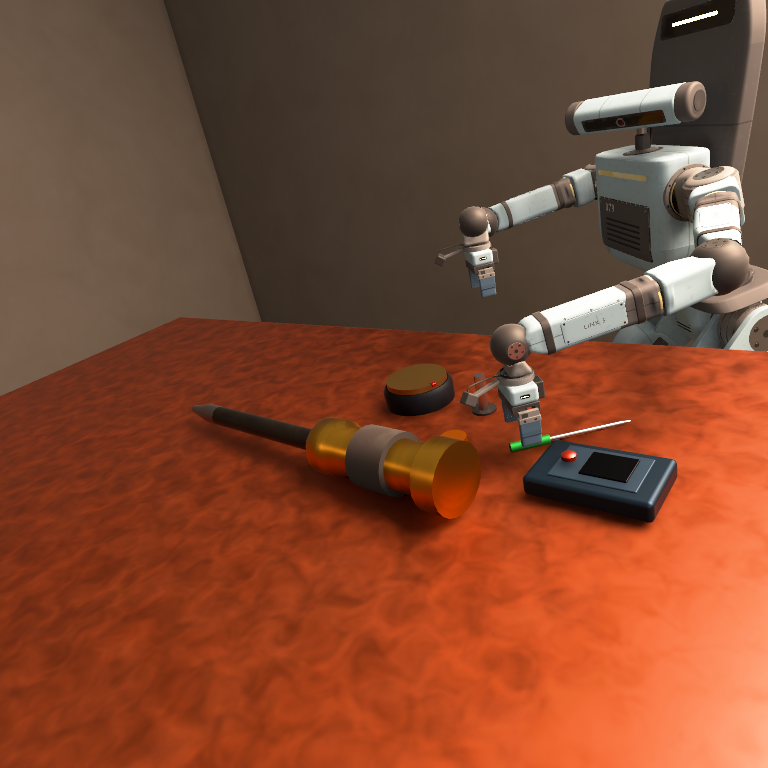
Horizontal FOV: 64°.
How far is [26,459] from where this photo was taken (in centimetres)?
170.5

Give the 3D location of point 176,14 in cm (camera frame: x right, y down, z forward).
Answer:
(-139.7, -248.7, 413.3)

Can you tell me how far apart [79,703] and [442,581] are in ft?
1.788

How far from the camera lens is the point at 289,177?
13.644 ft

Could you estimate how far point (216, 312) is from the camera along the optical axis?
4.725 metres

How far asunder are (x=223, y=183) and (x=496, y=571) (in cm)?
430.4

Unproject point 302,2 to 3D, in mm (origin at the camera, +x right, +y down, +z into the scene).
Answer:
(-464, -2172, 3496)

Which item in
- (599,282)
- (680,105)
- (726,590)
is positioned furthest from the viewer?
(599,282)

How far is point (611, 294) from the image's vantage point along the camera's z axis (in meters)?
1.093

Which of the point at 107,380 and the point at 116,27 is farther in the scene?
the point at 116,27

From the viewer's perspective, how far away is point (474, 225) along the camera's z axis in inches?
60.38

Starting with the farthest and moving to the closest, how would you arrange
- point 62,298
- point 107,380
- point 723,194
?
point 62,298
point 107,380
point 723,194

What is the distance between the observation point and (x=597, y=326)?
109.2cm

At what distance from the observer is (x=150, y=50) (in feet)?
13.500

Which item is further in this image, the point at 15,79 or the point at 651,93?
the point at 15,79

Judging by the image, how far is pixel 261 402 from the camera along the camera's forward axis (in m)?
1.724

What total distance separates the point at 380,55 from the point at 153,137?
1774mm

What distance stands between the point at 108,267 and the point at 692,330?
3.569 m

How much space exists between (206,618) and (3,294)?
337.7 cm

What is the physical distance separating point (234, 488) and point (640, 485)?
810mm

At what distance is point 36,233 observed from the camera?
3.689 meters

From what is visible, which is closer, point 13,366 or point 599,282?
point 599,282

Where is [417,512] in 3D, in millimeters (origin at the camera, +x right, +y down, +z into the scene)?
(60, 232, 1108)
